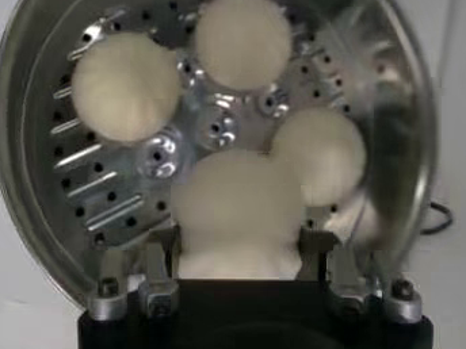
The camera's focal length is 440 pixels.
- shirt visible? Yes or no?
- No.
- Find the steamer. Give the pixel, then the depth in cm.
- (16, 125), 28.2 cm
